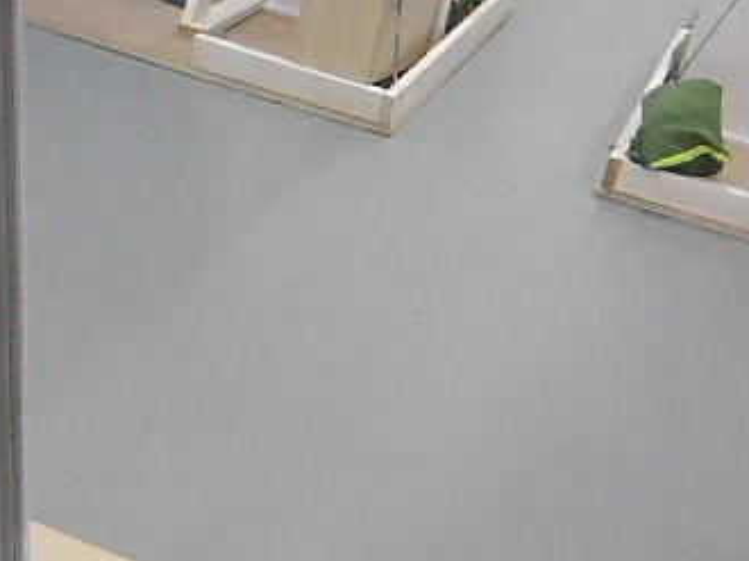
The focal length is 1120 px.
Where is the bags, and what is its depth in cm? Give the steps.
Location: (677, 128)
Edges: (638, 129), (722, 129)
Size in the image = 722 - 638 = 84 px
Real size ~ 19.3 cm
Distance from the camera = focal length * real size / size in the image = 1120 * 19.3 / 84 = 257.3 cm
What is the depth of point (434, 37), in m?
3.028
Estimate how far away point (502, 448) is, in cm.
177.9
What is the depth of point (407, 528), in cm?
159.3
